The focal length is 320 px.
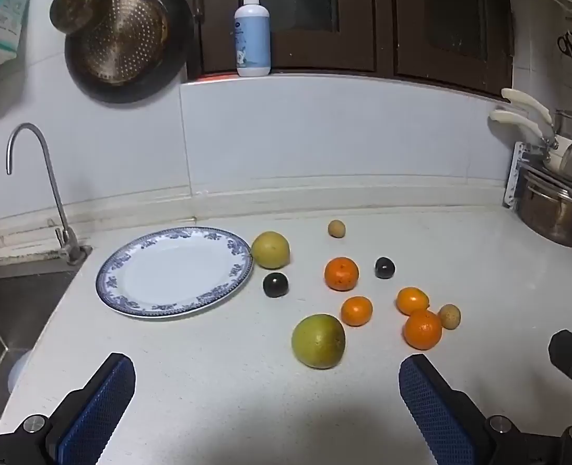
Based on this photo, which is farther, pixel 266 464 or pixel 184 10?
pixel 184 10

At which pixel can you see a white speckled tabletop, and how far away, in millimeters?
[219, 433], 212 millimeters

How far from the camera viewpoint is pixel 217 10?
1.568 feet

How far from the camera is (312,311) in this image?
34.7 cm

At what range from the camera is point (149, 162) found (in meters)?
0.524

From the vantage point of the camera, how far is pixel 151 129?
0.499m

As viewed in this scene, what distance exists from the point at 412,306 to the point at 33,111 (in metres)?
0.687

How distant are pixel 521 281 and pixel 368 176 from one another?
33.9cm

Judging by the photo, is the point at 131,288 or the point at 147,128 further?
the point at 147,128

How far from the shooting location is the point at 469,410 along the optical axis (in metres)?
0.068

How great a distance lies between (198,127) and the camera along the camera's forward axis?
513 millimetres

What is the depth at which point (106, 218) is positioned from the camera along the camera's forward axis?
53.9cm

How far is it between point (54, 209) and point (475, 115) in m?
0.888

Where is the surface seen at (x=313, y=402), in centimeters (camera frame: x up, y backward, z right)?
(-14.1, -24.2, 2.5)

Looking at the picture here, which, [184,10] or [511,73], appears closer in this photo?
[184,10]

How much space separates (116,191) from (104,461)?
47.7 centimetres

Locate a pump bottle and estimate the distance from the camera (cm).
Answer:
[253,33], 45.9 cm

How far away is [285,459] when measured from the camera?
7.62 inches

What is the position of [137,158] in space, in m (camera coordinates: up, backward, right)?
(0.137, -0.517, -0.260)
